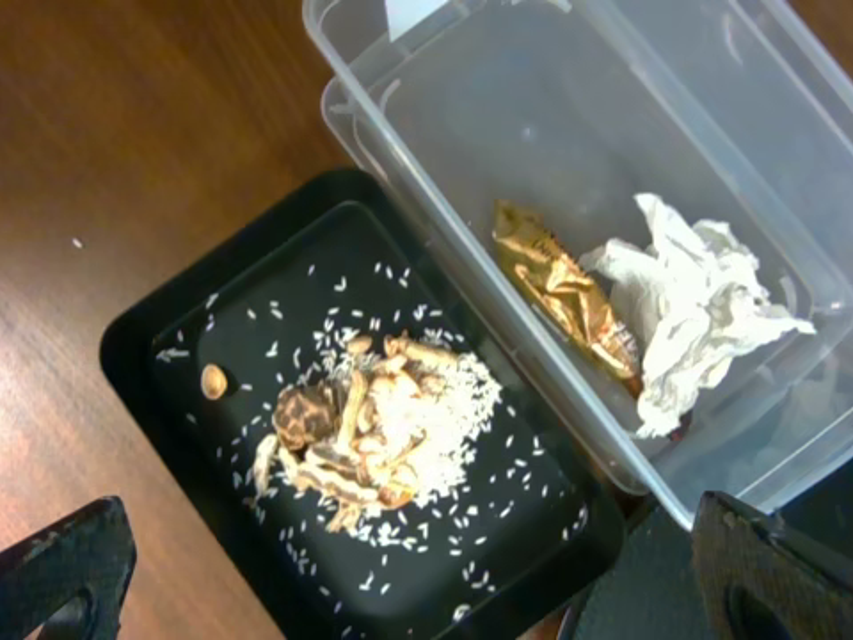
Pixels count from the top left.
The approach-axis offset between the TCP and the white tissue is 217 millimeters.
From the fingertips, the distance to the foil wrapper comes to 257 millimeters.
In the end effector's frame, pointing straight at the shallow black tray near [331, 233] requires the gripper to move down.
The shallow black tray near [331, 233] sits 286 millimeters from the gripper's fingertips.
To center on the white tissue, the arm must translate right.
